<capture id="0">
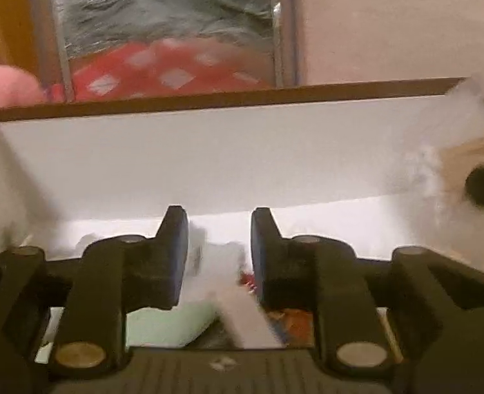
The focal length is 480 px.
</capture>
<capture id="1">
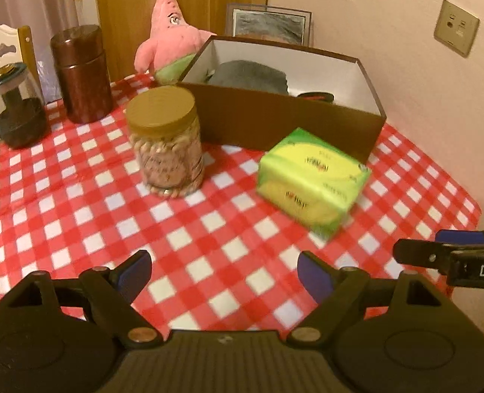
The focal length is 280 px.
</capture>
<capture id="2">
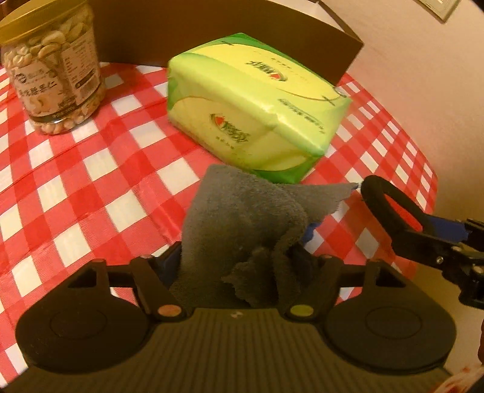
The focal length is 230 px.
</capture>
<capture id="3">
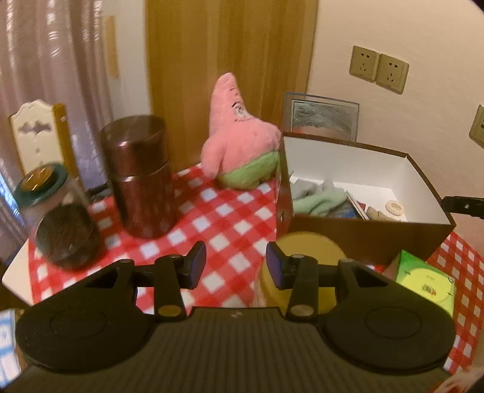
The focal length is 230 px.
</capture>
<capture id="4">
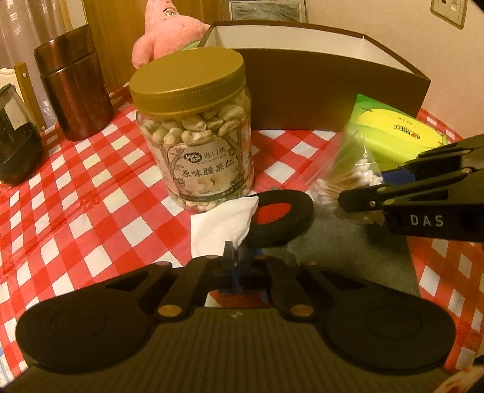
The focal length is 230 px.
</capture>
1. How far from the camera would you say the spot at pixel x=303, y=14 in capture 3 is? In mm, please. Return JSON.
{"result_mm": 472}
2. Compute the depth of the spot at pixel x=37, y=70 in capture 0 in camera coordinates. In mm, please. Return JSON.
{"result_mm": 457}
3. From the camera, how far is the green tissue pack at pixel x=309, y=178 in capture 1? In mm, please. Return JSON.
{"result_mm": 338}
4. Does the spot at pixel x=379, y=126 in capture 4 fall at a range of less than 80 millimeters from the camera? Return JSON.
{"result": false}
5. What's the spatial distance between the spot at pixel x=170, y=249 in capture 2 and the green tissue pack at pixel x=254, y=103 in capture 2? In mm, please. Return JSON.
{"result_mm": 105}
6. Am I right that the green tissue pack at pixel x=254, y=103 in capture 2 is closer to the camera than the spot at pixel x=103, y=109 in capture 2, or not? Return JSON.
{"result": true}
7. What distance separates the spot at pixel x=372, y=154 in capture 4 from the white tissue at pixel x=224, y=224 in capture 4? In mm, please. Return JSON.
{"result_mm": 150}
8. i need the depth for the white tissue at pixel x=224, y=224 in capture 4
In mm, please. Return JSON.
{"result_mm": 191}
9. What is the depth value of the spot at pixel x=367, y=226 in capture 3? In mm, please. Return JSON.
{"result_mm": 275}
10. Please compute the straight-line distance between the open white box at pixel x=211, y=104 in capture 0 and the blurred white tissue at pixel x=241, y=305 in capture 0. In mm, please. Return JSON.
{"result_mm": 125}
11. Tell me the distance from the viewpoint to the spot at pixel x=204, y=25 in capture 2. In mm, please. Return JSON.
{"result_mm": 197}
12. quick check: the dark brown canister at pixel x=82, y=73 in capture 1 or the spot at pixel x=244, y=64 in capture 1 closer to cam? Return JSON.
{"result": "dark brown canister at pixel x=82, y=73 in capture 1"}
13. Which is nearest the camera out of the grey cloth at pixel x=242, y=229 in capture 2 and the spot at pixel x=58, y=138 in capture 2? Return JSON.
{"result": "grey cloth at pixel x=242, y=229 in capture 2"}
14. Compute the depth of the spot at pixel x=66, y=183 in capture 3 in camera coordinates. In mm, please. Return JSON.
{"result_mm": 254}
